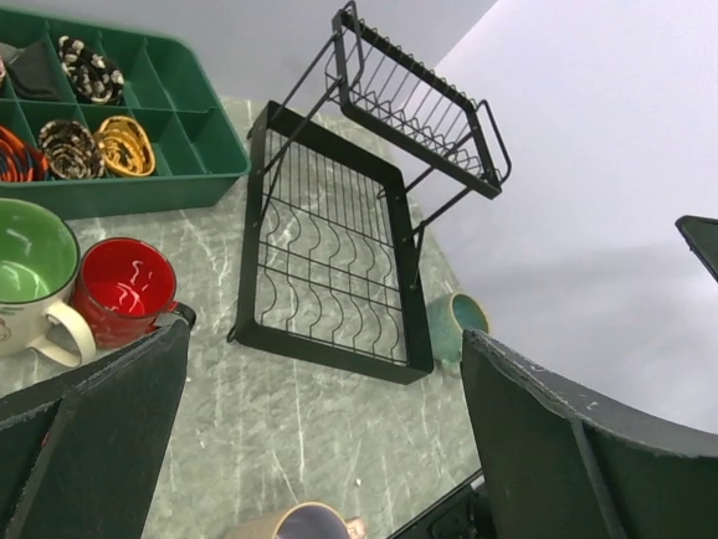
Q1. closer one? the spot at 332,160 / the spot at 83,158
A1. spot at 83,158

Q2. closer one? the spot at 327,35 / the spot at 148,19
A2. spot at 148,19

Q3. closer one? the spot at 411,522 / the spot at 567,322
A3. spot at 411,522

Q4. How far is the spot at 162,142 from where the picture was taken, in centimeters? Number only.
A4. 64.8

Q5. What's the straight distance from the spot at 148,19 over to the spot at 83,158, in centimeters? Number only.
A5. 24.6

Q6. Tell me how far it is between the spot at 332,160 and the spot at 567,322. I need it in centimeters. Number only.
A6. 50.7

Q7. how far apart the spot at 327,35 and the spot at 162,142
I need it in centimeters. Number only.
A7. 33.9

